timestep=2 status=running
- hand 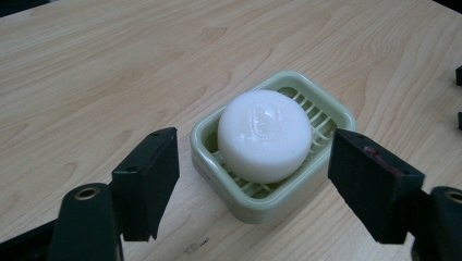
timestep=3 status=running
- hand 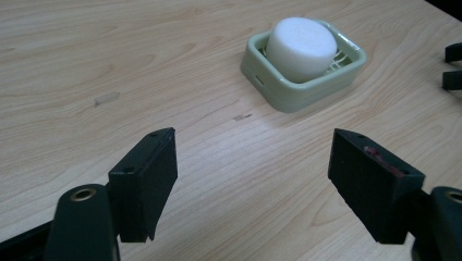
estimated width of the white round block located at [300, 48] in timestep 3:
6 cm
